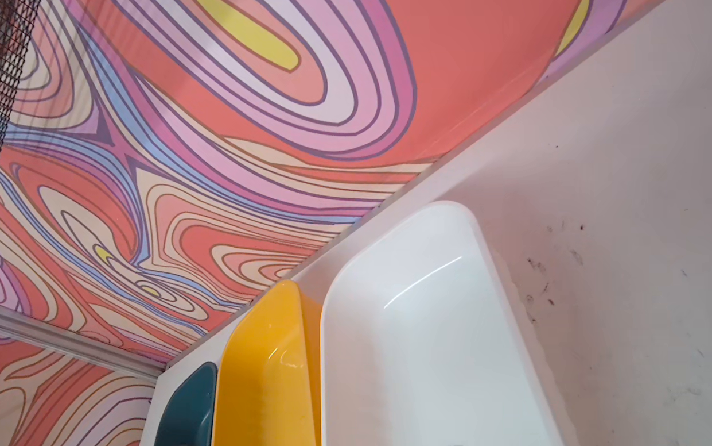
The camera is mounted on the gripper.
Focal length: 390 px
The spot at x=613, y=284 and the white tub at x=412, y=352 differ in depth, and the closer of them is the spot at x=613, y=284.
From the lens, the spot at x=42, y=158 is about 46.8 cm away.
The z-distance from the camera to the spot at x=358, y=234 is 49.6 cm.
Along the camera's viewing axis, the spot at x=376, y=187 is 50.5 cm out.
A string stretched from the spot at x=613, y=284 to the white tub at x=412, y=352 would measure 15.4 cm.
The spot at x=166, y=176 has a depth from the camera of 49.1 cm.
